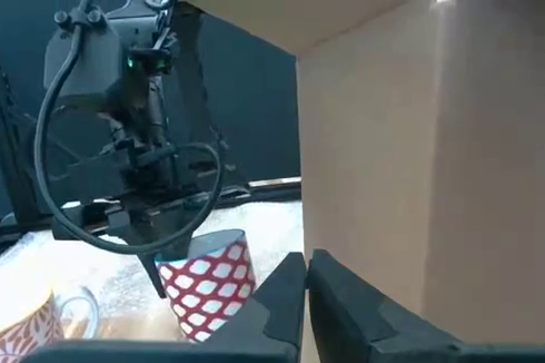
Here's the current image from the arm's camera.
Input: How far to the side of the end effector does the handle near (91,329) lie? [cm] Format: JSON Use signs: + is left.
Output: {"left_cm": 20.2}
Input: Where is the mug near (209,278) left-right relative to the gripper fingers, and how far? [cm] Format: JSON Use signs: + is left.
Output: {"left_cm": 6.6}
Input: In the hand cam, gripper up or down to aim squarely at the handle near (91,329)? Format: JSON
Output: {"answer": "down"}
